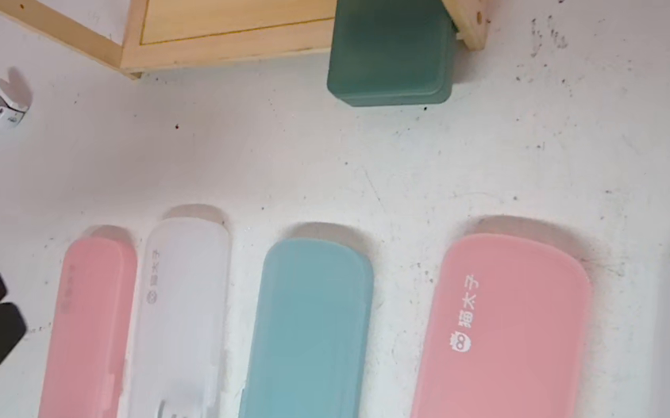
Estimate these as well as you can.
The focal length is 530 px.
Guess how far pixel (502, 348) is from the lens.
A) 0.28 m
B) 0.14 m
A
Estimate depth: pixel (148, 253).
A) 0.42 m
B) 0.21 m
A
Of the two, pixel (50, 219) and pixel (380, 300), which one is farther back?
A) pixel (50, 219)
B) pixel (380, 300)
A
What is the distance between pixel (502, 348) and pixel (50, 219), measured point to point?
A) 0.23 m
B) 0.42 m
B
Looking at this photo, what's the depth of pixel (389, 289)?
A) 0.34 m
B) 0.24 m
A
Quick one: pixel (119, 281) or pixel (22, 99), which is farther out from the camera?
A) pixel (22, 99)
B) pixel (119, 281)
A
